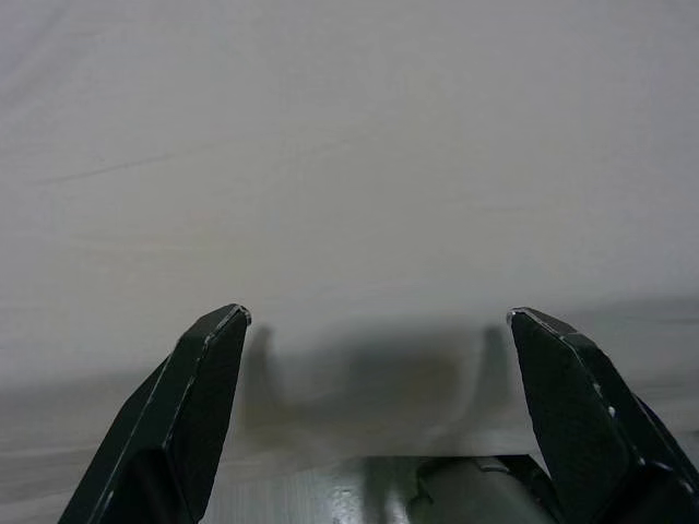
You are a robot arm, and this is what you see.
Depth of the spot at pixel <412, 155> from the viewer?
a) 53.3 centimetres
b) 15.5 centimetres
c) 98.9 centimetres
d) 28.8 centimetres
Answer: b
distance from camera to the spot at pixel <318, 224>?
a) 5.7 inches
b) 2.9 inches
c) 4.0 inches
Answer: a
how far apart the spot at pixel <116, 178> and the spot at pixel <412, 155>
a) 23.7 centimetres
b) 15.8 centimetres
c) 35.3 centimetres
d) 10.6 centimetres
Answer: d
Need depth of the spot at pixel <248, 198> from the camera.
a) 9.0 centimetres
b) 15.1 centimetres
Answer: b
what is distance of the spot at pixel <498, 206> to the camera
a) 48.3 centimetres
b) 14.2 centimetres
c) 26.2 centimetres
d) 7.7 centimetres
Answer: b
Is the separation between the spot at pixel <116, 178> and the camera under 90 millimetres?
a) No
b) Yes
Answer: a
